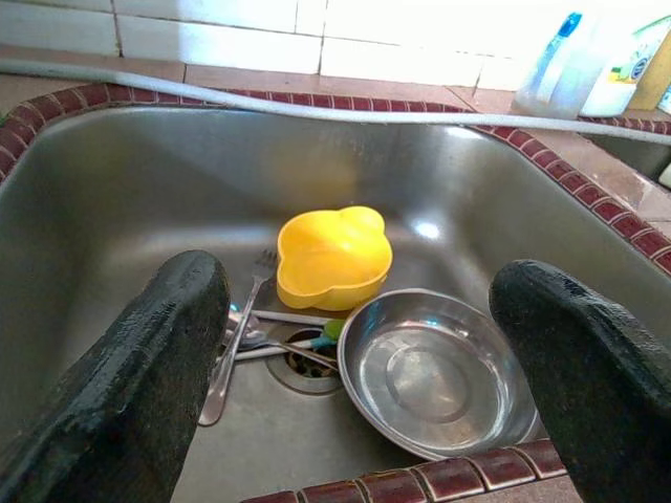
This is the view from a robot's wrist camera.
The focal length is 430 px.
1. Pick the nearer of the point at (619, 272) and the point at (226, 246).
the point at (619, 272)
2. the fork located at (240, 335) or the point at (371, 25) nearer to camera
the fork located at (240, 335)
3. Which of the point at (317, 287) and the point at (558, 378) is at the front, depth-wise?
the point at (558, 378)
